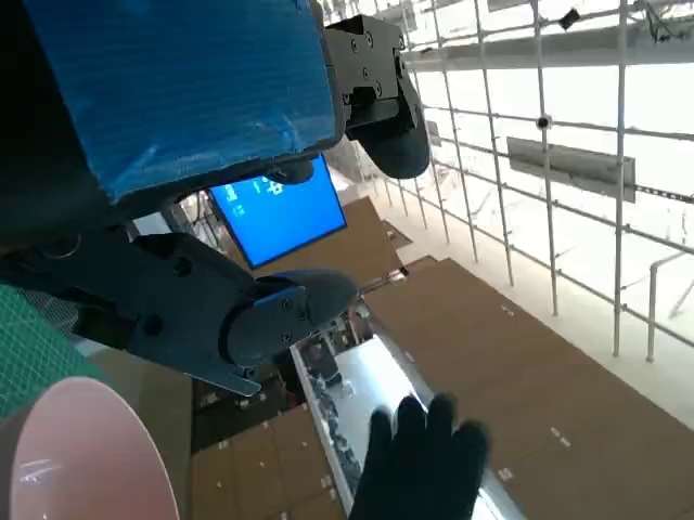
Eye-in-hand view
From the camera, how far is pixel [53, 447]?
Answer: Roughly 0.294 m
which of pixel [63, 495] and pixel [639, 329] does the camera see from farther away
Answer: Pixel [639, 329]
Depth estimate for pixel [692, 308], please.
Answer: Roughly 2.675 m
Would you say pixel [640, 299] is behind pixel [117, 427], depth-wise, from the camera's view? True or false?
Answer: True
Pixel [53, 447] to pixel [69, 484], how far?
Answer: Roughly 0.030 m
Report the depth value at pixel [69, 484].
Answer: Roughly 0.299 m
Pixel [63, 495] and pixel [639, 329]: distance?
Answer: Roughly 3.498 m
